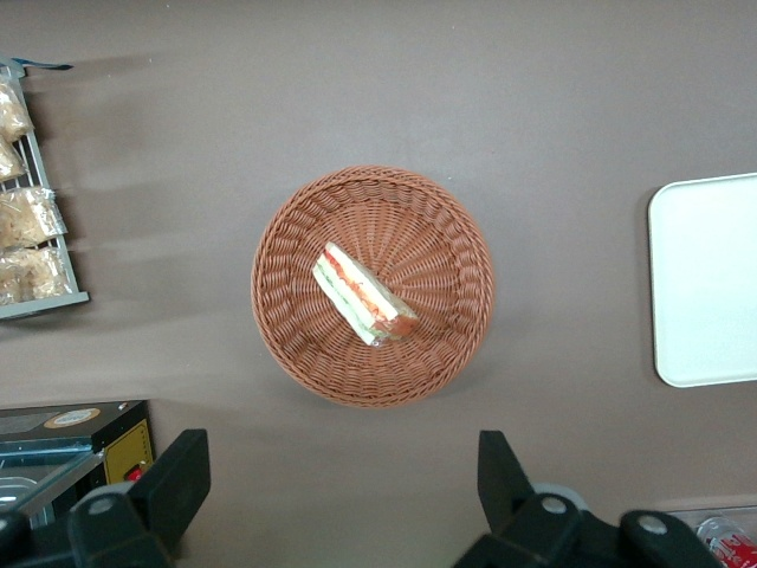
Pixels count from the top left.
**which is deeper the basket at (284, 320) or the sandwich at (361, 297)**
Probably the basket.

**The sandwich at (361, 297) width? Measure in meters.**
It measures about 0.056 meters.

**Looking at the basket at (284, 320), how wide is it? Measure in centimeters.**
29.2 centimeters or so.

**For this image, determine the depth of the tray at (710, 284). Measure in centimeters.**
It's 58.1 centimeters away.

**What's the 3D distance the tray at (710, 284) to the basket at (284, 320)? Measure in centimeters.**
Roughly 54.6 centimeters in a straight line.

